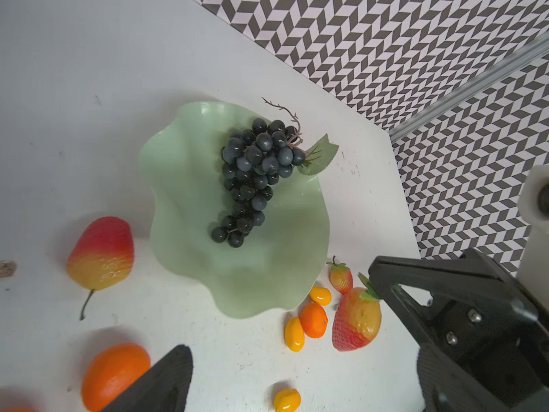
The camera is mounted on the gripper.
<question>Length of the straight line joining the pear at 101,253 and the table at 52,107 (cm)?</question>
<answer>13.4 cm</answer>
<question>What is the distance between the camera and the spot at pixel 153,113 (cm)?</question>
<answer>27.4 cm</answer>
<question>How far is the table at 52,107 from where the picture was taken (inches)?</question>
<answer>8.7 in</answer>
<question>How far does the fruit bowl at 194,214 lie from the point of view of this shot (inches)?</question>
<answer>10.5 in</answer>
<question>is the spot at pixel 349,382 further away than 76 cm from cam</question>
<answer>nope</answer>
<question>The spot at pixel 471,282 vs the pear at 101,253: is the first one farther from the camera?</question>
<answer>nope</answer>
